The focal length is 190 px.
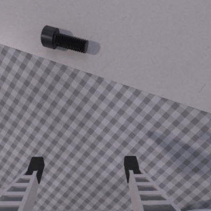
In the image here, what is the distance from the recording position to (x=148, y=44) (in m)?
0.237

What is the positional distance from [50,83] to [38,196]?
0.187 meters

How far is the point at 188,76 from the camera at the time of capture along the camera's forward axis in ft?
0.786

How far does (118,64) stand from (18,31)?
138 millimetres

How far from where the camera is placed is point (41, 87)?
0.258 metres

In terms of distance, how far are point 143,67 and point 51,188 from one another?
0.749 ft

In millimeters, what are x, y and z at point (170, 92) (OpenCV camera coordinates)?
(81, -16, 244)

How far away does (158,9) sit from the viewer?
23.0cm

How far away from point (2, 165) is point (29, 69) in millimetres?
163

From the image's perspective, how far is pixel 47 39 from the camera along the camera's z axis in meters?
0.222

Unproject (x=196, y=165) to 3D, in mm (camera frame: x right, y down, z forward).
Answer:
(123, 81, 259)

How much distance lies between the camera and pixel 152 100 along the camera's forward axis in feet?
0.817

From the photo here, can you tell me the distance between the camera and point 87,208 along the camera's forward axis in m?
0.286

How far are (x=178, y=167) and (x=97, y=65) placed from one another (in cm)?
17.7

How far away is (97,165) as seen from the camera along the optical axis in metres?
0.272

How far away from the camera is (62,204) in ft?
0.948

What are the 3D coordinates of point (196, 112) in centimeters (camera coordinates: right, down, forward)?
(11.5, 0.9, 24.7)
